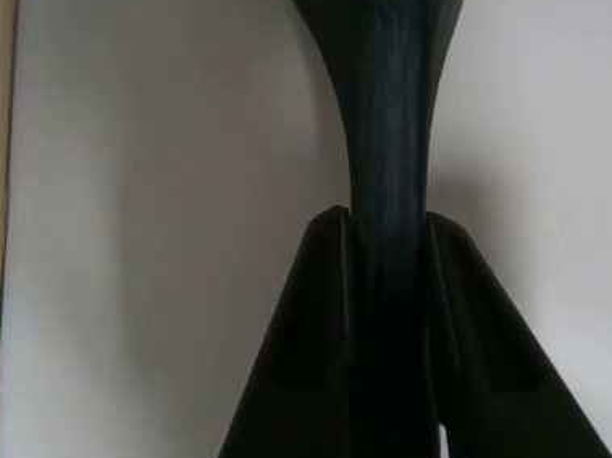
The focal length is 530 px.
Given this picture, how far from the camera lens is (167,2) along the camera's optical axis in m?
0.142

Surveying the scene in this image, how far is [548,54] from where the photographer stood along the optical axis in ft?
0.457

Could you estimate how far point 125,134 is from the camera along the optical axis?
14.8 cm

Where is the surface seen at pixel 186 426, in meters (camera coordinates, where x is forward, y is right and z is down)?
(0.150, -0.033, 0.056)

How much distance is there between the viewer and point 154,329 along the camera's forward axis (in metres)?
0.152

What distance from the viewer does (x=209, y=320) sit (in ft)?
0.492

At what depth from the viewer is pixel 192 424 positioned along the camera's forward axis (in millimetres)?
150

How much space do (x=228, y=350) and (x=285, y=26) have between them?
9.0 centimetres

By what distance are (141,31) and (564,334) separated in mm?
144

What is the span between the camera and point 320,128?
14.2cm

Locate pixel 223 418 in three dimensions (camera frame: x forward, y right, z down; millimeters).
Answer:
(149, -23, 54)

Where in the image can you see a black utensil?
[386, 84]

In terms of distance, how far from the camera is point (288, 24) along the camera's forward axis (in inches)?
5.60

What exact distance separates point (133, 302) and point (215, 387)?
3.3cm

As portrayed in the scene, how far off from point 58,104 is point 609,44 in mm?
151
